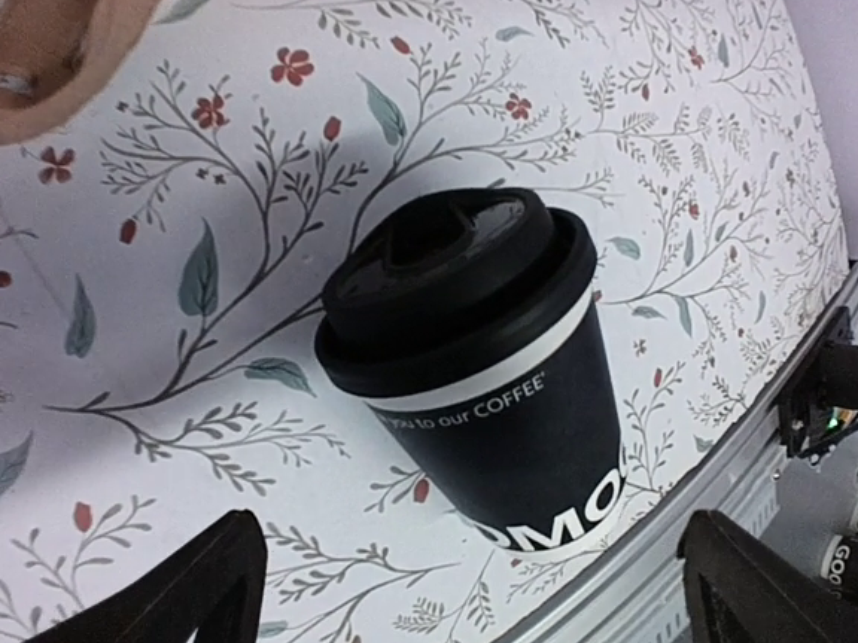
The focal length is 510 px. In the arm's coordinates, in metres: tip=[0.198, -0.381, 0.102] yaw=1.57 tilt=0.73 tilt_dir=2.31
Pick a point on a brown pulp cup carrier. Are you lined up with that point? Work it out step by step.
Brown pulp cup carrier: pixel (70, 29)
Spot straight below the gripper: (327, 434)
Error right in the picture ≈ -0.103 m
Error up in the picture ≈ 0.144 m
Picture right, in the arm's axes = (cos(yaw), sin(yaw)) = (cos(1.57), sin(1.57)) = (0.001, 1.000)
Picture up, in the arm's axes = (-sin(yaw), cos(yaw)) = (-1.000, 0.001)
Move = error right × picture right + error up × picture up = -0.103 × (0.001, 1.000) + 0.144 × (-1.000, 0.001) = (-0.144, -0.103) m
New position = tip + move = (0.198, -0.381) + (-0.144, -0.103) = (0.054, -0.484) m
Distance to move = √((-0.144)² + (-0.103)²) = 0.177 m
Lined up (within 0.02 m)? 0.177 ≥ 0.02, so no
